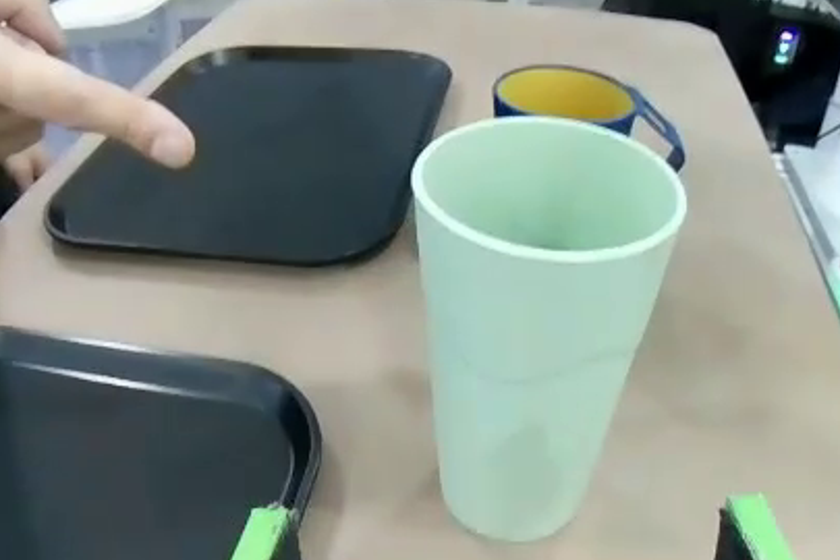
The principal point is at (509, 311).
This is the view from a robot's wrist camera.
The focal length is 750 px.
Question: Please state where the dark blue mug is relative to the camera as three numbers (x, y, z) in cm, using axes x right, y down, z forward.
Answer: 4.1, -12.6, 42.5

Question: Locate the mint-green tumbler in 3D relative to the camera. Output x, y, z in cm, where the axes are x right, y down, z forward.
Answer: 1.1, 0.2, 21.8

